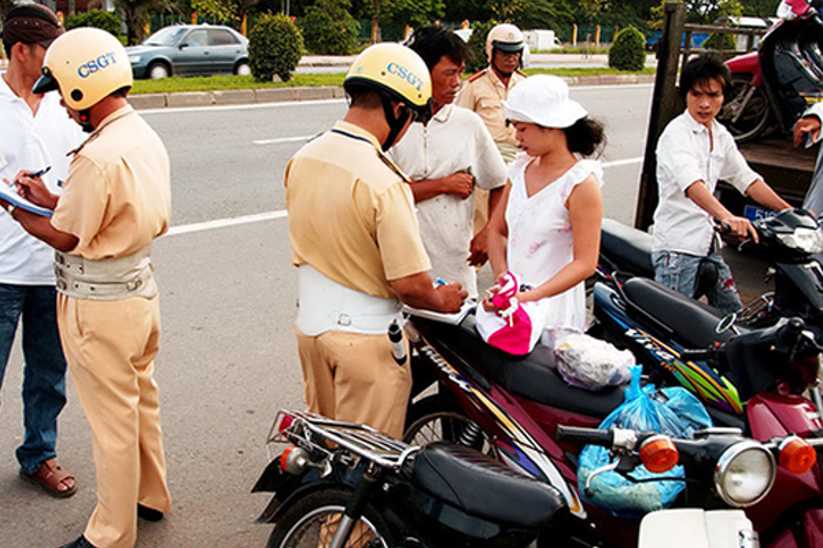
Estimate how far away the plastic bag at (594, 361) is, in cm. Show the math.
Opposite edges: (554, 351), (631, 377)
Actual size ≈ 25.1 cm
Size in pixels = √((631 - 554)² + (377 - 351)²) = 81 px
Focal length ≈ 880 px
Distance from the camera = focal length × actual size / size in pixels = 880 × 25.1 / 81 = 272.7 cm
